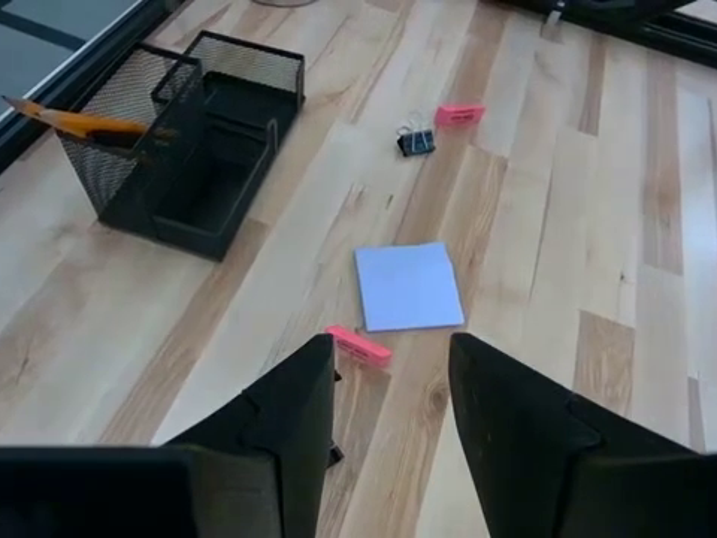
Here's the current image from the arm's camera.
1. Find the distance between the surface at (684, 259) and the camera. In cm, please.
approximately 45.2 centimeters
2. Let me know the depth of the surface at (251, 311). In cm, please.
approximately 35.9 centimeters
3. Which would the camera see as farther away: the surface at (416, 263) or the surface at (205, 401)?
the surface at (416, 263)
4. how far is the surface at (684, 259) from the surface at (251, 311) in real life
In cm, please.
approximately 39.7 centimeters
